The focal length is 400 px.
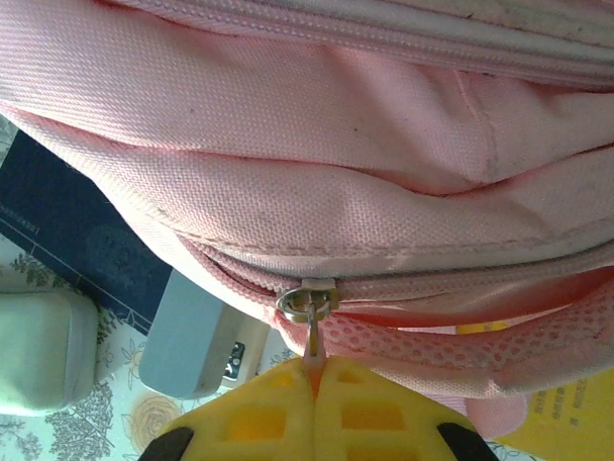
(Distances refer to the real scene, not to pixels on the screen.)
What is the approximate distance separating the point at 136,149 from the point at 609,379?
0.210 metres

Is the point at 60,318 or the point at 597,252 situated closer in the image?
the point at 597,252

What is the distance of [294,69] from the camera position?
0.078 m

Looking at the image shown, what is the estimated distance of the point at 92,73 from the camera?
0.228ft

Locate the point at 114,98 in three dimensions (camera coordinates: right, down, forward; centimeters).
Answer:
(-3.5, -2.4, 7.0)

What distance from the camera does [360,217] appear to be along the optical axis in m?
0.080

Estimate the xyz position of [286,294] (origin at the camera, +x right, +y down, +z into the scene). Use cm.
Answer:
(-0.5, 1.4, 8.9)

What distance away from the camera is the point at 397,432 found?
0.061 m

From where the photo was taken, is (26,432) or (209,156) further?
(26,432)

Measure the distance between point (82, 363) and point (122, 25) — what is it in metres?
0.237

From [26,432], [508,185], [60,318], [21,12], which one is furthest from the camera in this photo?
[26,432]

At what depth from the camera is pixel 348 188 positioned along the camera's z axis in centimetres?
8.0

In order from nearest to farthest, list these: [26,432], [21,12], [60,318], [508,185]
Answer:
[21,12] < [508,185] < [60,318] < [26,432]

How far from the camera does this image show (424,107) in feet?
0.275

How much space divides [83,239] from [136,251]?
0.047 m

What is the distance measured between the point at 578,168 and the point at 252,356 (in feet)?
0.630

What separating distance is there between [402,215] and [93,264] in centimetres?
24.9

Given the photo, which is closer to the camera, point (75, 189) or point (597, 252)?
point (597, 252)

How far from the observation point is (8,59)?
0.070 metres

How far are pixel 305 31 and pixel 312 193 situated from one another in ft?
0.104

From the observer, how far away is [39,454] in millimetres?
268

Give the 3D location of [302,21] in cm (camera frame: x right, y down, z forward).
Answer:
(-0.1, -4.0, 7.6)

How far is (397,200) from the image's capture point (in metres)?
0.081
